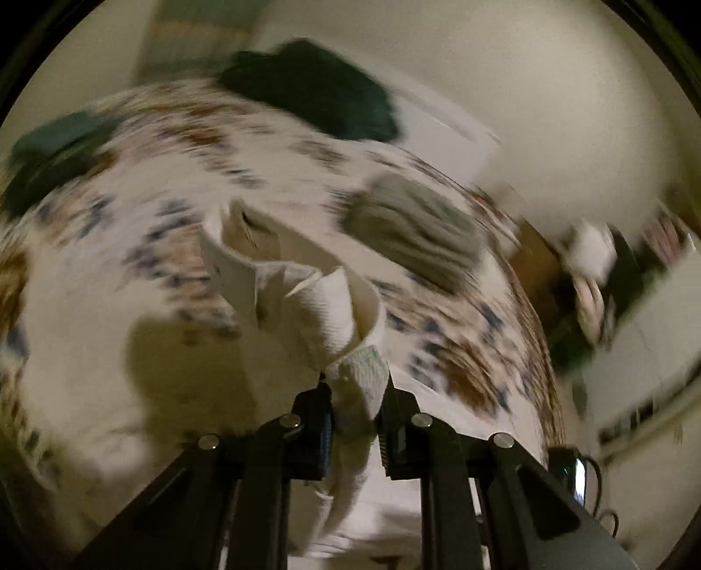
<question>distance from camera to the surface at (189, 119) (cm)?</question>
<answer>That's 53.1 centimeters.</answer>
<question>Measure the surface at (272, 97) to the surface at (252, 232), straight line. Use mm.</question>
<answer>Looks like 1102 millimeters.</answer>
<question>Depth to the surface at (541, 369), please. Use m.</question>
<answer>0.566 meters from the camera.</answer>
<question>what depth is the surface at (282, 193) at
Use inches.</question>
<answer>Around 19.7 inches.</answer>
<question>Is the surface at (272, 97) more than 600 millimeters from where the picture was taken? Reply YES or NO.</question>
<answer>YES</answer>
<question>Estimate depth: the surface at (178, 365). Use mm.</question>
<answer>Looks like 225 millimeters.</answer>
